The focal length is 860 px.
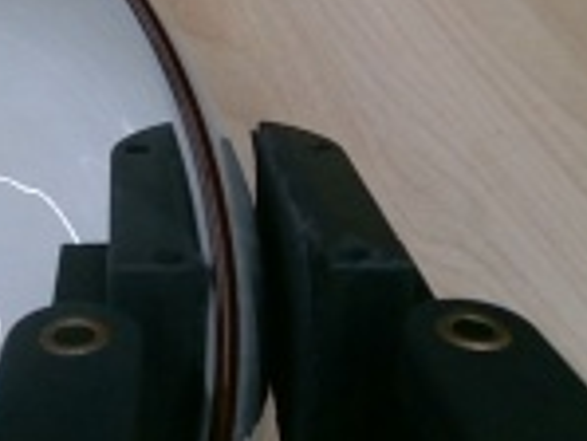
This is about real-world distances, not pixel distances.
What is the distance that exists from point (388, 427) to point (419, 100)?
23.2 cm

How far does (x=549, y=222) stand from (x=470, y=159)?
0.031m

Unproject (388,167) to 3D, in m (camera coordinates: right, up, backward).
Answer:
(0.030, 0.018, -0.295)

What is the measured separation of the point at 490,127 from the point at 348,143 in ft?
0.158

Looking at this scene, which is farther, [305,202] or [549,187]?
[549,187]

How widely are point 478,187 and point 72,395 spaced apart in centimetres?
24.6

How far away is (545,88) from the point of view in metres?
0.308

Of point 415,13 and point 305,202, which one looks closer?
point 305,202

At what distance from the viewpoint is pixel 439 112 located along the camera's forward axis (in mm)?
302

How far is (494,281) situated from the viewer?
28.7 centimetres

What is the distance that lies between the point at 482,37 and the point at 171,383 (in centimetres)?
25.9

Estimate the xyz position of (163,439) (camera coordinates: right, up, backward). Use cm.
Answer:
(-1.2, -1.9, -7.8)

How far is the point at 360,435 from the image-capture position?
8.2 centimetres

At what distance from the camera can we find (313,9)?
310 mm

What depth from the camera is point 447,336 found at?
0.073 m

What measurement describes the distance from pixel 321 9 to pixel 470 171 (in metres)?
0.077

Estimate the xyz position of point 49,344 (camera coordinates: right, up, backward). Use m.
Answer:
(-0.020, -0.010, -0.068)

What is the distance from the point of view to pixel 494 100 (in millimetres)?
305

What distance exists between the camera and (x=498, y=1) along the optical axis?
316 mm

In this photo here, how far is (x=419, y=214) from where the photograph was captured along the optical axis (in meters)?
0.291
